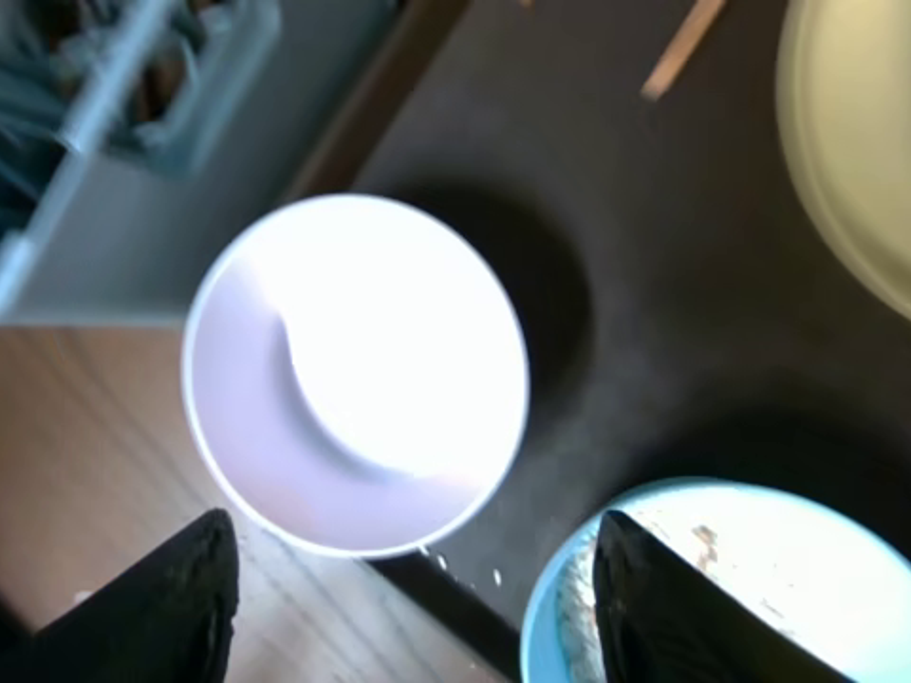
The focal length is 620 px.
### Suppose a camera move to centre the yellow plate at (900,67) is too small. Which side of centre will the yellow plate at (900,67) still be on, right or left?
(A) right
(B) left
A

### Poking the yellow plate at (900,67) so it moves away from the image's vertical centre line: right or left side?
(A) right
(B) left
B

